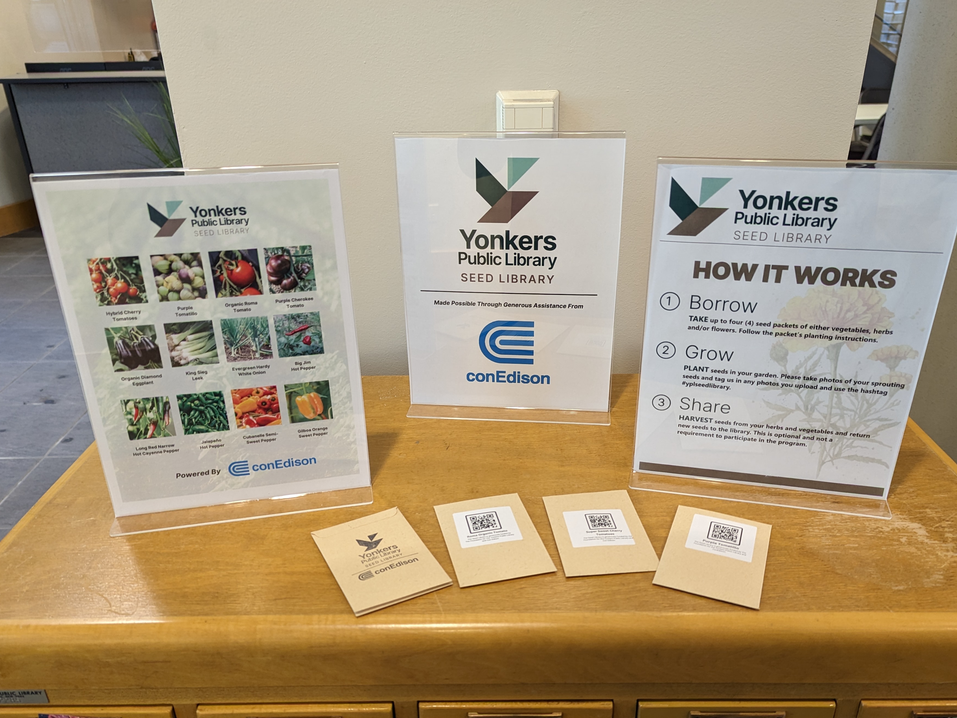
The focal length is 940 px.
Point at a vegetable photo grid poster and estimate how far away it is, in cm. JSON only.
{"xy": [211, 331], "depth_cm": 72.2}
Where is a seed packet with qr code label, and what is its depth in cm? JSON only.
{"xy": [492, 540], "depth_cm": 72.4}
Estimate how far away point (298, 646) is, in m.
0.647
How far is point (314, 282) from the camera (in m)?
0.727
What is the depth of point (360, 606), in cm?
65.9
